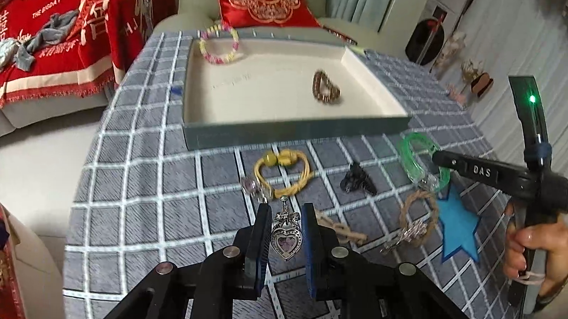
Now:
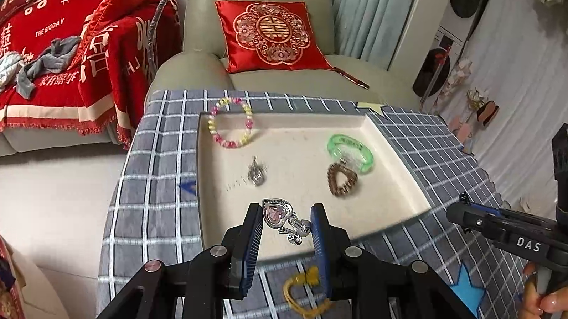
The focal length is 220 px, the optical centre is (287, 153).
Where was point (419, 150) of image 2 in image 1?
[401, 84]
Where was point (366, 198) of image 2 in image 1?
[347, 107]
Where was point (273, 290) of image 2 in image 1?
[247, 166]
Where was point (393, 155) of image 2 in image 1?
[373, 78]
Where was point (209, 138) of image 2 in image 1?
[199, 58]
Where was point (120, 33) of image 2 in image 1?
out of view
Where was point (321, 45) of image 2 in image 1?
[312, 8]
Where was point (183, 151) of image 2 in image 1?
[176, 69]
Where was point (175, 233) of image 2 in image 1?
[161, 123]
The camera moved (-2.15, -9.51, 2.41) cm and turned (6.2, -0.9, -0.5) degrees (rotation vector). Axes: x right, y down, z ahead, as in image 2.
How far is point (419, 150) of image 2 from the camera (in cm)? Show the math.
In image 1: (401, 84)
Lens distortion: too large to triangulate
Depth: about 40.5 cm
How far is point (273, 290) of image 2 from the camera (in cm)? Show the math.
In image 1: (247, 166)
Lens distortion: too large to triangulate
Depth: about 18.0 cm
